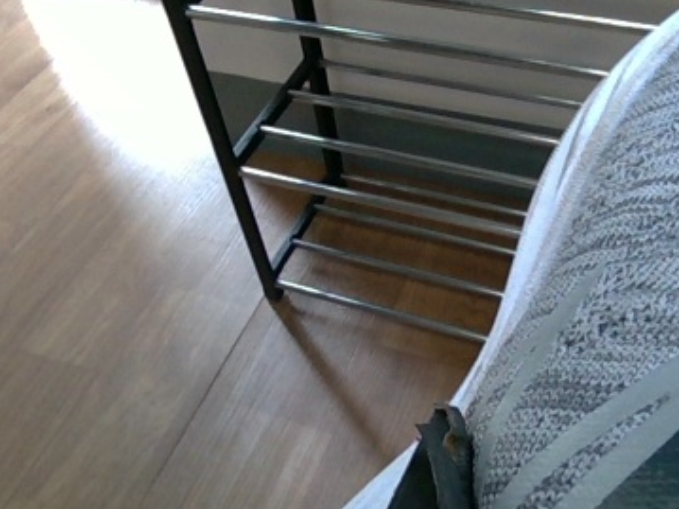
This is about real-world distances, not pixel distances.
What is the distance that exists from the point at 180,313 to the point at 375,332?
0.25 meters

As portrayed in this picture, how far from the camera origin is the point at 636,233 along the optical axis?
0.10 m

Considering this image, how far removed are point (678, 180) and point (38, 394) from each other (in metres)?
0.92

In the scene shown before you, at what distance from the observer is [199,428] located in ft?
2.80

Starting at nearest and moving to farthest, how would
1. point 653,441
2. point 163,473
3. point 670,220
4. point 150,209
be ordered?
point 653,441 → point 670,220 → point 163,473 → point 150,209

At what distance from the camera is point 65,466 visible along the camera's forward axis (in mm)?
846

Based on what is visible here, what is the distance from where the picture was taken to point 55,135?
4.195 feet

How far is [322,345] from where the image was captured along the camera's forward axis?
910 millimetres

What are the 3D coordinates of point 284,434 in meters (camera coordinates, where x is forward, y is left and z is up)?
(0.836, 0.059, -0.198)

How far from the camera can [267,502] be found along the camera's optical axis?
783 millimetres

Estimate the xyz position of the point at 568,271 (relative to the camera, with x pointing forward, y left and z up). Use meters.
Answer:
(0.106, -0.033, -0.002)

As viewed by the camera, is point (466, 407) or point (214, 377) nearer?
point (466, 407)

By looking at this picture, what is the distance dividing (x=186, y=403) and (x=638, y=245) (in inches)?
32.56

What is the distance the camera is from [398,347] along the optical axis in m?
0.89

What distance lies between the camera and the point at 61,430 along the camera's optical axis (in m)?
0.88

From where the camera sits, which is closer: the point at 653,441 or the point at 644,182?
the point at 653,441

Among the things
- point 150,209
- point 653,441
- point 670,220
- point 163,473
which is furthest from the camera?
point 150,209

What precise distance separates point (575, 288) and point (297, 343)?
2.713ft

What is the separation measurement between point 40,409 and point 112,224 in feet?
1.00

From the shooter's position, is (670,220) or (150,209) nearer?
(670,220)

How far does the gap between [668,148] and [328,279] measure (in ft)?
2.80

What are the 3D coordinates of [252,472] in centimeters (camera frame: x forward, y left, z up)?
(80.9, 9.1, -23.2)

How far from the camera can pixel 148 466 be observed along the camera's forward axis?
0.83 meters
